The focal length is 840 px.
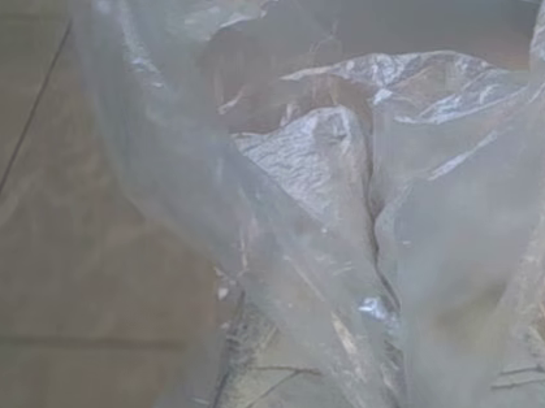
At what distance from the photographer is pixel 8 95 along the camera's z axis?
1.23m

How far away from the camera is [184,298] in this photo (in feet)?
3.15

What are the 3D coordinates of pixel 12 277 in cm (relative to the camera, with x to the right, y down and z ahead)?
(-30.7, 8.6, 99.9)

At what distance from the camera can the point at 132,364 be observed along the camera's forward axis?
90.5cm

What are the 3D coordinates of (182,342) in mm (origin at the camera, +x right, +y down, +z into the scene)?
(-98, 150, 917)

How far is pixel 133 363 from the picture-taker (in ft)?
2.97

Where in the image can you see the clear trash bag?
[418,46]

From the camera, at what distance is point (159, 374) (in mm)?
891

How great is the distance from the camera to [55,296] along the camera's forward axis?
97.5cm

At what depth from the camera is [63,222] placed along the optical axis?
1.05m

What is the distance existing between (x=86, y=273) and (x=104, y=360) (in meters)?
0.13

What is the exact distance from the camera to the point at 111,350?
918mm
